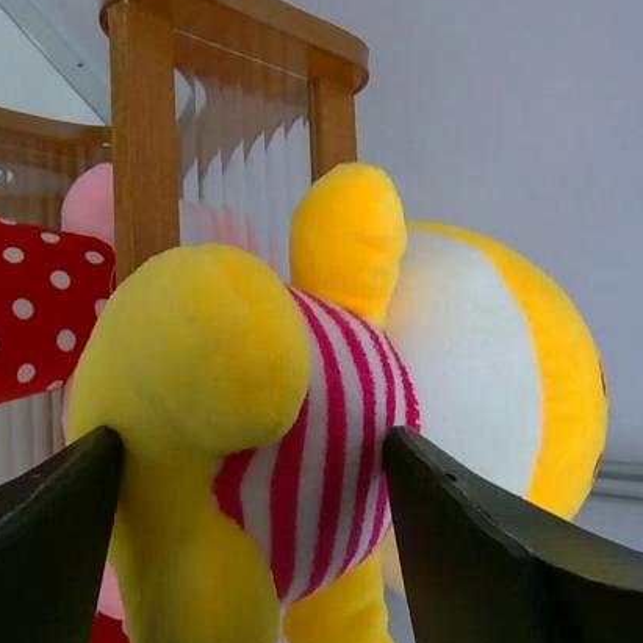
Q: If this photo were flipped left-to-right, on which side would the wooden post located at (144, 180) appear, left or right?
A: Right.
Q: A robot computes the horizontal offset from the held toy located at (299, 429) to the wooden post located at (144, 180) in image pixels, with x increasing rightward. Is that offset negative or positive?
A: Negative.
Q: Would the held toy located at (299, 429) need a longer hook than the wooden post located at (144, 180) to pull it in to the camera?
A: No.
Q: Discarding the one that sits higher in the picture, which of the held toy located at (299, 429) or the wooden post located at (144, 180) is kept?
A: The held toy.
